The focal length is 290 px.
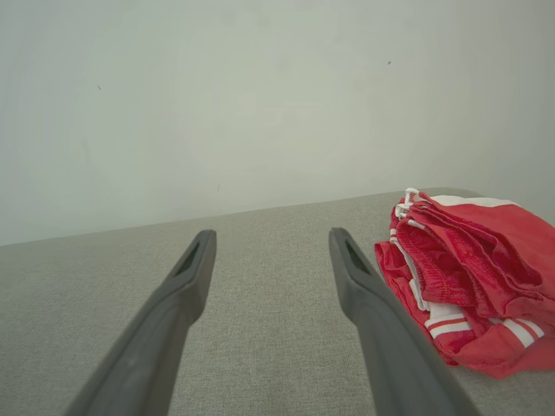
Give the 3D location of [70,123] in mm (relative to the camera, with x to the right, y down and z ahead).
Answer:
(-442, -181, 612)

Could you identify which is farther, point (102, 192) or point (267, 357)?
point (102, 192)

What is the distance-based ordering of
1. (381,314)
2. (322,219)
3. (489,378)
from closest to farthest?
(381,314) → (489,378) → (322,219)

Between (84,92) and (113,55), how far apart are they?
0.326 feet

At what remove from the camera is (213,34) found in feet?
1.777

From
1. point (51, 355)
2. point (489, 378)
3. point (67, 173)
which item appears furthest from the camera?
point (67, 173)

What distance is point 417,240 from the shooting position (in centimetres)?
26.3

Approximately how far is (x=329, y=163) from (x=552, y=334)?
0.494 m

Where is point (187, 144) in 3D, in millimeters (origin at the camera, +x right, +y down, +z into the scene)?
(-194, -137, 622)

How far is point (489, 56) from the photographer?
0.537m

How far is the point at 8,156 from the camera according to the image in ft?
2.103

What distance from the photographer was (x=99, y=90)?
0.585 m

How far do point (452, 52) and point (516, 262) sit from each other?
51.4 centimetres

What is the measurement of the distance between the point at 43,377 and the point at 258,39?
584 mm

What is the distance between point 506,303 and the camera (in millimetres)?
181

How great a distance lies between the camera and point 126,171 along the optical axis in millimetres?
650

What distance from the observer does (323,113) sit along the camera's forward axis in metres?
0.590

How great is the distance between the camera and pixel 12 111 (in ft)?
1.981

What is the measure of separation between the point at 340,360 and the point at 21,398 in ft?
0.909

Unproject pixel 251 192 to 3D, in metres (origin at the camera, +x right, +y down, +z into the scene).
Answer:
(-0.060, -0.035, 0.662)

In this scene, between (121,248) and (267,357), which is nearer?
(267,357)

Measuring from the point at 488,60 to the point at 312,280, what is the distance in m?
0.567

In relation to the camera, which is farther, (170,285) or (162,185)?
(162,185)
